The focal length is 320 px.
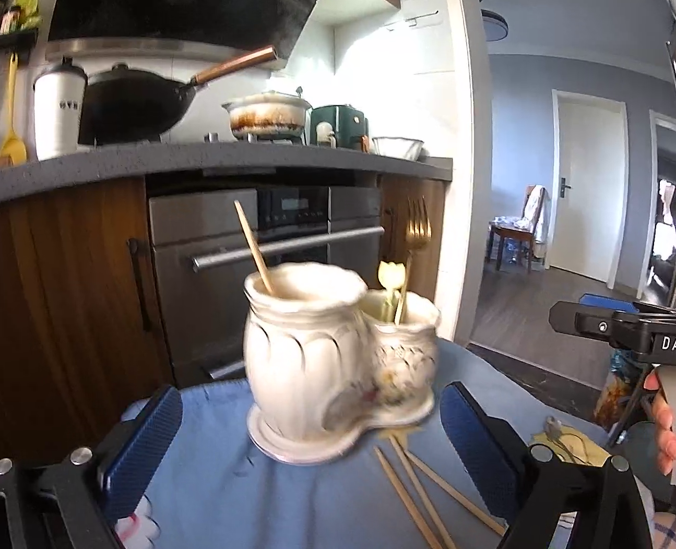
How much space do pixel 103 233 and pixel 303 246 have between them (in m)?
0.363

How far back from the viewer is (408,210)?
0.973 metres

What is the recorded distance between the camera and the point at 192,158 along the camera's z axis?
42.8 cm

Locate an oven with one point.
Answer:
[271, 255]

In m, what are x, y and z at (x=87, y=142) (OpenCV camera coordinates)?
(-0.515, -0.297, 0.485)

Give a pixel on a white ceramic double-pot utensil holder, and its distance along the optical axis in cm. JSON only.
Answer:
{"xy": [339, 359], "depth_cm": 20.5}

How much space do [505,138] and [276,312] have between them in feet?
12.644

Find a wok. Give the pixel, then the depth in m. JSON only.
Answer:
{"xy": [140, 104], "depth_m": 0.485}

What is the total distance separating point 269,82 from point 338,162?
0.749 metres

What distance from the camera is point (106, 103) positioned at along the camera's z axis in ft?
1.425

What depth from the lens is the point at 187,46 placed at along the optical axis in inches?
30.91

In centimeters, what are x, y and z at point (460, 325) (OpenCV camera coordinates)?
(53.6, 21.4, 131.4)

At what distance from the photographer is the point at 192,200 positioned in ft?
1.547

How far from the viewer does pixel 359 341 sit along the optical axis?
222 millimetres

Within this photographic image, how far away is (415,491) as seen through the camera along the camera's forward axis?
0.211 metres

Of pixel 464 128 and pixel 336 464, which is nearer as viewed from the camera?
pixel 336 464

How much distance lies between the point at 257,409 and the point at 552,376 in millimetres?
1493

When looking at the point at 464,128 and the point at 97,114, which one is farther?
the point at 464,128

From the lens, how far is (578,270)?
2.969 meters

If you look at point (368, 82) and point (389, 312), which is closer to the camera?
point (389, 312)

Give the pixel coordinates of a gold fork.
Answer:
(418, 232)
